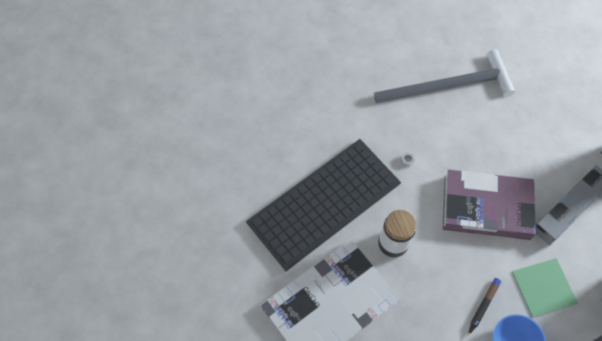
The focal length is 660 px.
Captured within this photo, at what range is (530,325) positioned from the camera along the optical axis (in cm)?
122.4

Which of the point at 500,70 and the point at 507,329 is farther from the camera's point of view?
the point at 500,70

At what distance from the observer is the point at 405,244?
1226 mm

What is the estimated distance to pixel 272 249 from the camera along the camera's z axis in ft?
4.245

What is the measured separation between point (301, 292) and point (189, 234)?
0.841 feet

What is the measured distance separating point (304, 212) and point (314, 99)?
0.897 ft

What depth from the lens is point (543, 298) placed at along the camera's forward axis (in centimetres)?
126.4

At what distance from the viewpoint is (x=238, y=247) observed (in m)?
1.309

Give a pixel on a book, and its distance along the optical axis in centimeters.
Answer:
(489, 204), 131.5 centimeters

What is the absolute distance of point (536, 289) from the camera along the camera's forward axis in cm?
127.2

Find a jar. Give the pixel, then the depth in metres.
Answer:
(397, 233), 1.201 metres

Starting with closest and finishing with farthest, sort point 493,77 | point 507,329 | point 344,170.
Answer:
1. point 507,329
2. point 344,170
3. point 493,77

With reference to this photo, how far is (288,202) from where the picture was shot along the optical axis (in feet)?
4.370

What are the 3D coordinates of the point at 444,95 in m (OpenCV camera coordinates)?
(0.318, -0.166, 1.460)

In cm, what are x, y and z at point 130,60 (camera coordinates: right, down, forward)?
(-38.7, -25.0, 149.8)

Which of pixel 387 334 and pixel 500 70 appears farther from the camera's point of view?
pixel 500 70

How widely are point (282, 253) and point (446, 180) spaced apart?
0.372 metres

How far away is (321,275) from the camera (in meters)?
1.268

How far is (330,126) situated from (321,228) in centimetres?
24.2
